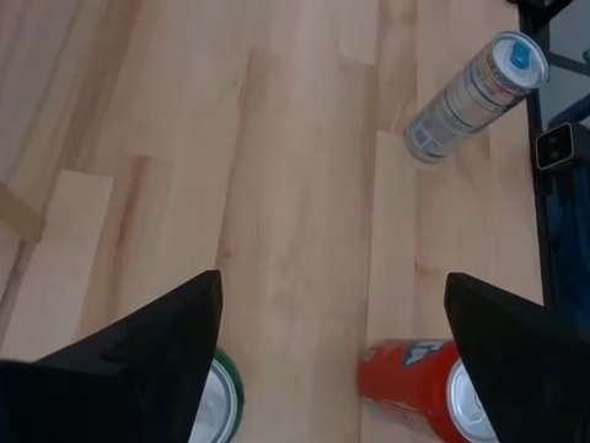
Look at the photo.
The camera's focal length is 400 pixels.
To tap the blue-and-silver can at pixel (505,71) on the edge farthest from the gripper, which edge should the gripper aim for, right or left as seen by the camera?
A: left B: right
B: right
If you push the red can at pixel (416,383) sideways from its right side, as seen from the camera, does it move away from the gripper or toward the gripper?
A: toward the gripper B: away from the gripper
A: toward the gripper
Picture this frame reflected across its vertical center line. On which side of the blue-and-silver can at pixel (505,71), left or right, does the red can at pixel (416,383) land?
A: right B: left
A: right
